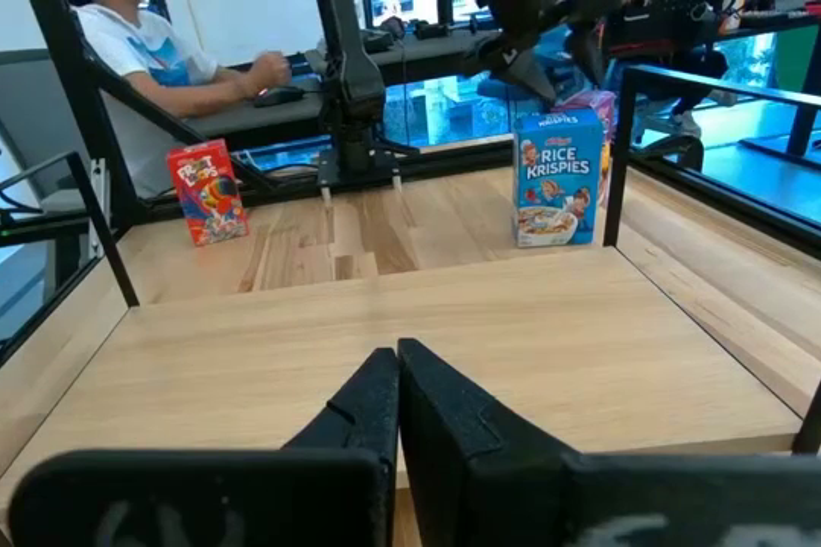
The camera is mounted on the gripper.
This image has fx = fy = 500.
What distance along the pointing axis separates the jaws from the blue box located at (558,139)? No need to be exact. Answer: approx. 15 inches
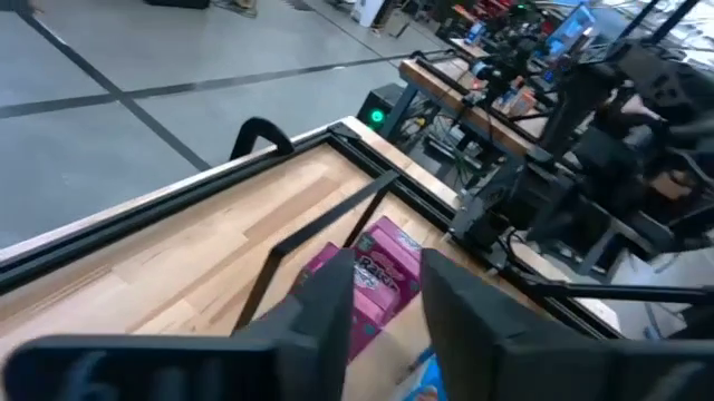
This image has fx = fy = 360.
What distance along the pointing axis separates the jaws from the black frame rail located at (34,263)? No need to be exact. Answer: approx. 8 inches
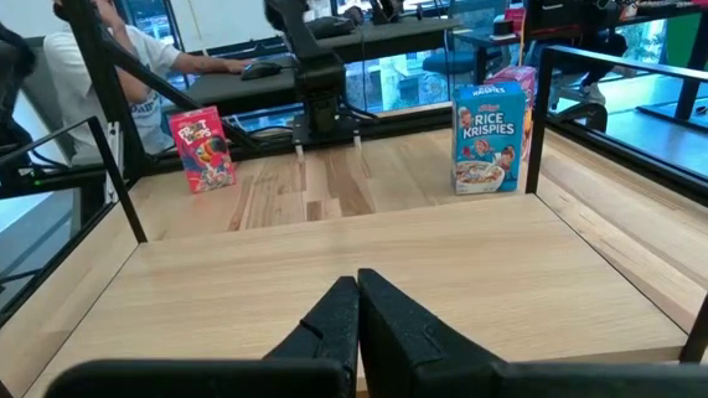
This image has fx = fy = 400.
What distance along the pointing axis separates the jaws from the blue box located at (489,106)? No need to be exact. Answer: approx. 15 inches
